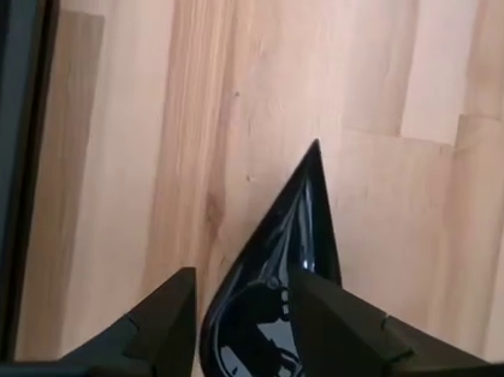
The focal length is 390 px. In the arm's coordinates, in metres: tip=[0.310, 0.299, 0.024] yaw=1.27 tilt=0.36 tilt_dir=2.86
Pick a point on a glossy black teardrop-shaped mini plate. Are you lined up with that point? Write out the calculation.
Glossy black teardrop-shaped mini plate: at (273, 315)
Where the gripper would land: (241, 279)
Offset right in the picture ≈ 0.010 m
Offset up in the picture ≈ -0.012 m
Picture right, in the arm's axes = (cos(yaw), sin(yaw)) = (cos(1.27), sin(1.27)) = (0.296, 0.955)
Picture up, in the arm's axes = (-sin(yaw), cos(yaw)) = (-0.955, 0.296)
Move = offset right × picture right + offset up × picture up = 0.010 × (0.296, 0.955) + (-0.012) × (-0.955, 0.296) = (0.014, 0.006) m
Goal = tip + move = (0.310, 0.299) + (0.014, 0.006) = (0.324, 0.305) m
Distance to move = √(0.014² + 0.006²) = 0.015 m
Lined up (within 0.02 m)? 0.015 < 0.02, so yes
